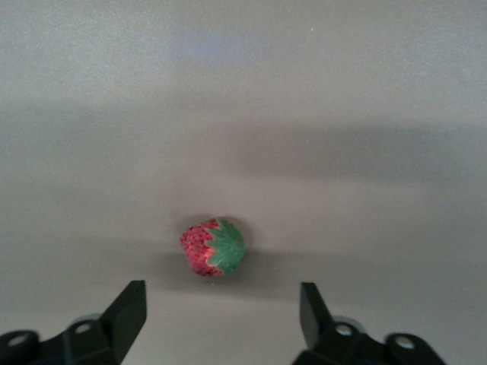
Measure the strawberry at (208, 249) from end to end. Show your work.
Physical span ~ 3.3 cm
Edge pixels: (187, 258), (242, 237)
Span in pixels = sqrt((242 - 187)**2 + (258 - 237)**2) = 59 px
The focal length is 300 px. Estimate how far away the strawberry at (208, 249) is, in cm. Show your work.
Distance from the camera = focal length * physical span / span in pixels = 300 * 3.3 / 59 = 16.8 cm
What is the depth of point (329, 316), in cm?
11.8
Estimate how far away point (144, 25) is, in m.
0.151
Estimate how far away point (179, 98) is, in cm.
16.1
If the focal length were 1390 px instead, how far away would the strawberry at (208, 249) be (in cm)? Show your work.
Distance from the camera = focal length * physical span / span in pixels = 1390 * 3.3 / 59 = 77.7 cm
